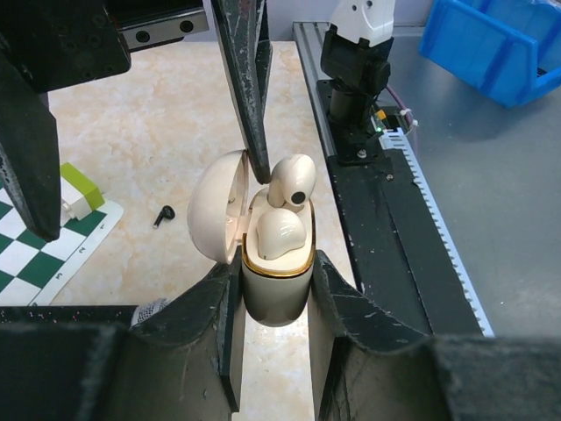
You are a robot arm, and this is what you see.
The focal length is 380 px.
Is the spot at pixel (x=100, y=211) further away from the camera than the spot at pixel (x=166, y=74)? (yes/no) Answer: No.
what depth is the spot at pixel (x=314, y=174) at
(Unit: inches) Number only. Answer: 5.2
Which lies at the greater depth: the spot at pixel (x=139, y=320) or the spot at pixel (x=295, y=24)? Answer: spot at pixel (x=295, y=24)
